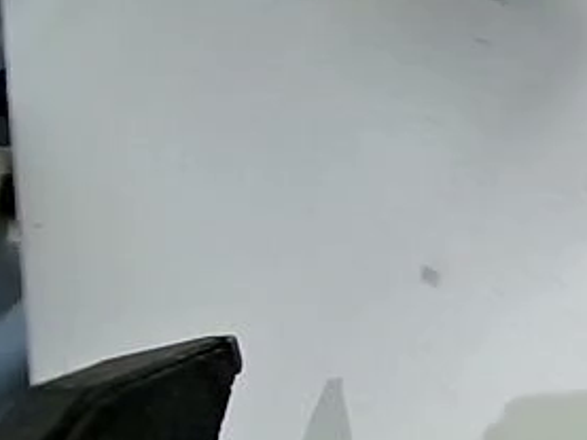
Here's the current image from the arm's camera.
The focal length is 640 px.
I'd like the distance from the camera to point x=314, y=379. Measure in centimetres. About 14.4 centimetres.
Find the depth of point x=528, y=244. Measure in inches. About 4.9 inches.
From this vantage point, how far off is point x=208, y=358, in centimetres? About 9.8 centimetres.
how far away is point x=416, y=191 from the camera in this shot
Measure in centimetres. About 14.9 centimetres.
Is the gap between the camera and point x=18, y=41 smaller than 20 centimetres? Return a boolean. False
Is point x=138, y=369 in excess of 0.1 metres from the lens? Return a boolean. False
